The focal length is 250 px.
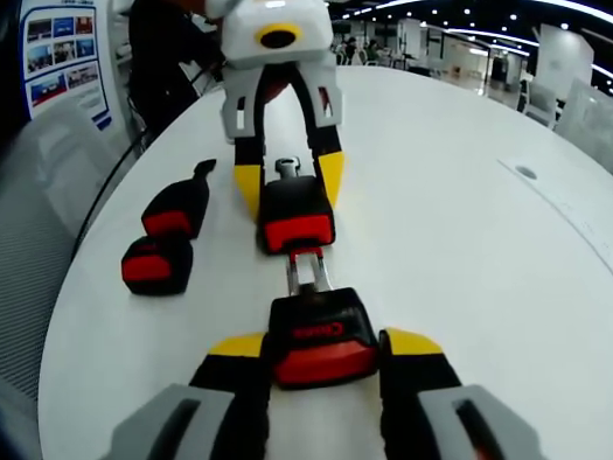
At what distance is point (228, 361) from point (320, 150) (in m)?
0.157

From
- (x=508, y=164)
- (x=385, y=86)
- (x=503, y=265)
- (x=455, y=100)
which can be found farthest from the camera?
(x=385, y=86)

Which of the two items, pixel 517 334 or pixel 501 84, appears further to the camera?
pixel 501 84

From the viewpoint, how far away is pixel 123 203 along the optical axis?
256 mm

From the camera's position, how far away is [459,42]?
3721mm

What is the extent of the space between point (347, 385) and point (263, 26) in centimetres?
20.8

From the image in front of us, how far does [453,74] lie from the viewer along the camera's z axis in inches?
164.58

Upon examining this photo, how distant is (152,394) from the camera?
0.323 feet

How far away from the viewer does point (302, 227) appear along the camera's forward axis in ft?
0.521

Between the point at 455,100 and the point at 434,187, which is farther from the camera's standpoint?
the point at 455,100

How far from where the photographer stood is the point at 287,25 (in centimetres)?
11.2

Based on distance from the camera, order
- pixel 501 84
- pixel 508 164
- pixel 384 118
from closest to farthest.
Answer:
pixel 508 164 < pixel 384 118 < pixel 501 84

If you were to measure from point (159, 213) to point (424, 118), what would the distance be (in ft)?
1.556

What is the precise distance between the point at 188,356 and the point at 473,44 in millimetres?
6893

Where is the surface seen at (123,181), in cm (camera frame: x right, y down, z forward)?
(-29.2, -7.5, 30.8)

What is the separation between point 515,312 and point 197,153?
16.53 inches

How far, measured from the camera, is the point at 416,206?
209 mm

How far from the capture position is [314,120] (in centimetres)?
17.9

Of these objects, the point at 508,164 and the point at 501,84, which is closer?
the point at 508,164

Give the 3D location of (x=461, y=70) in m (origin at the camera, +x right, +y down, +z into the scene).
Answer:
(3.607, -3.763, 4.045)

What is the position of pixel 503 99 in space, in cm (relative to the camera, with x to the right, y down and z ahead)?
(414.7, -276.7, 341.8)

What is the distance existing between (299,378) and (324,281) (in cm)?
6.6

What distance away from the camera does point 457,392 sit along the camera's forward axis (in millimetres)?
51
